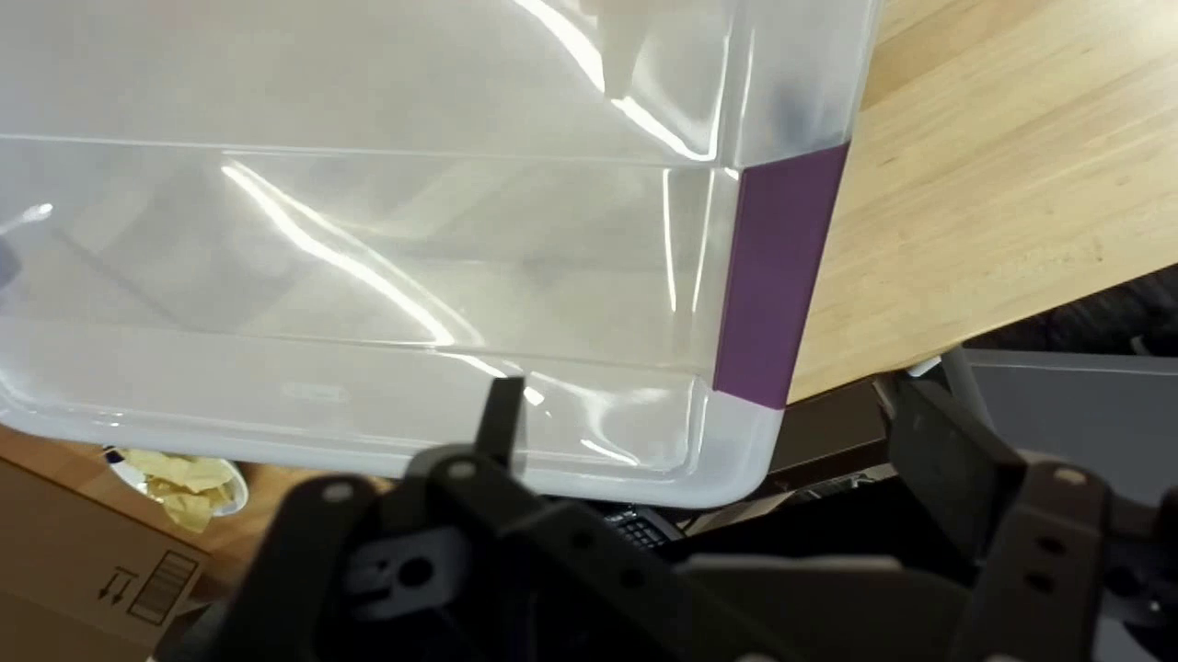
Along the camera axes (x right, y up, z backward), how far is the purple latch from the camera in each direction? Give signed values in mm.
(66, 19, -232)
